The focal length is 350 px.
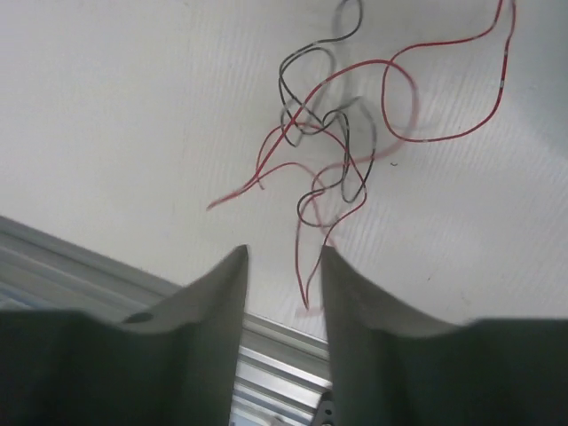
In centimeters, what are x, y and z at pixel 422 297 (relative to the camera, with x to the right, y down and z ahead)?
(10.3, 6.4, 25.7)

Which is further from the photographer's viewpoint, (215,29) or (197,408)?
(215,29)

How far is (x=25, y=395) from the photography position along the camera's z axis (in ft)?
0.094

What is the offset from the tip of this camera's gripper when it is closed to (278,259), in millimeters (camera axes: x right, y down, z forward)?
(-4, 20, 129)

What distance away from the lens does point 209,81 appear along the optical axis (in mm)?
246

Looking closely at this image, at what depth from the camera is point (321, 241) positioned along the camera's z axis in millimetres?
263

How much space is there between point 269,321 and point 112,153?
19.7cm

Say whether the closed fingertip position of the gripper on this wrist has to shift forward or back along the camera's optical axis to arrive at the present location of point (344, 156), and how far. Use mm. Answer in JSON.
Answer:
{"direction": "forward", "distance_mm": 88}

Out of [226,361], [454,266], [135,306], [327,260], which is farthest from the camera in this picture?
[135,306]

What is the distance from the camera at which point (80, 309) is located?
36.1 centimetres

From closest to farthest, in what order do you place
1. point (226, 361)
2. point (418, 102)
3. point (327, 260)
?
point (226, 361) < point (327, 260) < point (418, 102)

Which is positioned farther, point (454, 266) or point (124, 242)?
point (124, 242)

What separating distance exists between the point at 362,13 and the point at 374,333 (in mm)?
207

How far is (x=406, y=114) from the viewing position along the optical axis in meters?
0.219

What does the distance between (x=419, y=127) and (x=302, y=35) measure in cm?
9.5

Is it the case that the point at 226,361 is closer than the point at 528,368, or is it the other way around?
the point at 528,368

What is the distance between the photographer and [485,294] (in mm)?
243

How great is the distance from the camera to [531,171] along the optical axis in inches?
8.30

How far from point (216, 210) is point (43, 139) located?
17.1 cm

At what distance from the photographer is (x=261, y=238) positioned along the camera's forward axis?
0.906 feet

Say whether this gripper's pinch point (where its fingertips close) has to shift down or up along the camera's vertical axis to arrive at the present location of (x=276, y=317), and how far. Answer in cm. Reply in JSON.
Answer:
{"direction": "down", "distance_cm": 7.3}

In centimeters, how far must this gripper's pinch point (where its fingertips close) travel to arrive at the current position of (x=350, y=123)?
12.0

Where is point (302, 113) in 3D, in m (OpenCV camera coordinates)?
(0.012, -0.068, 0.236)

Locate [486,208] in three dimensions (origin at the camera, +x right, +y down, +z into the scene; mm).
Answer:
(132, -3, 224)

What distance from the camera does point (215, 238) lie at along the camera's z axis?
11.33 inches

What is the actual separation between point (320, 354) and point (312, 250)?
102mm

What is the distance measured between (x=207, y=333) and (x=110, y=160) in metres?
0.263
